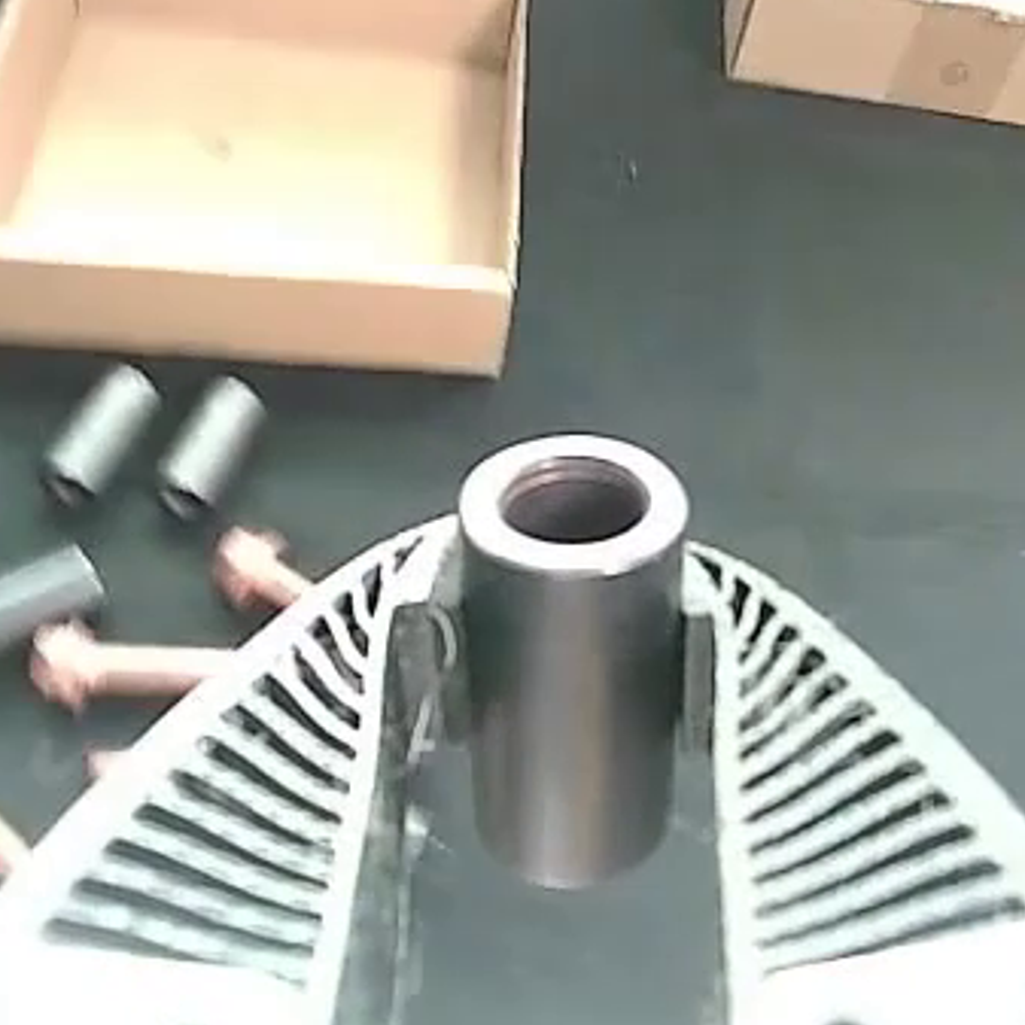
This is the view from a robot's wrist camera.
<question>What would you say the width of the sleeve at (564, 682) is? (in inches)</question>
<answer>0.8</answer>
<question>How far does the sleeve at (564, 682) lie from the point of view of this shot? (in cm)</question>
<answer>11.9</answer>
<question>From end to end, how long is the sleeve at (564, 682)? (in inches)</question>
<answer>1.7</answer>
